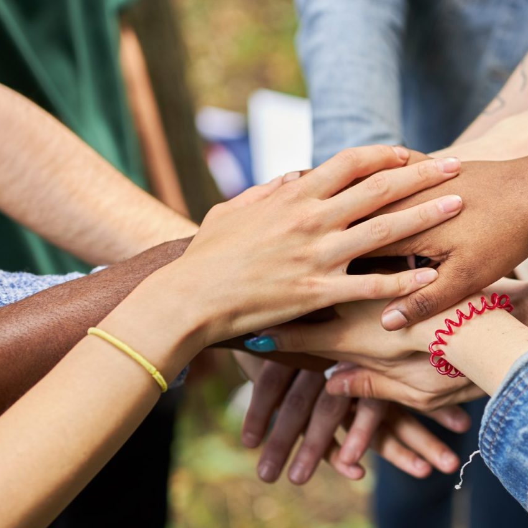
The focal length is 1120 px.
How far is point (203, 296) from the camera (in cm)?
64.1
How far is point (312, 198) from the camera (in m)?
0.694
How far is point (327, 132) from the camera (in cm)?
84.2
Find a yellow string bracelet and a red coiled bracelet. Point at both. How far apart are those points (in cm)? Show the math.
Yellow string bracelet: at (131, 355), depth ~ 59.6 cm
Red coiled bracelet: at (453, 324), depth ~ 69.2 cm
Gap across the image ~ 17.4 cm
Depth gap = 69.2 - 59.6 = 9.6 cm
Straight-line distance = sqrt(gap across the image**2 + depth gap**2) = sqrt(17.4**2 + 9.6**2) = 19.9 cm
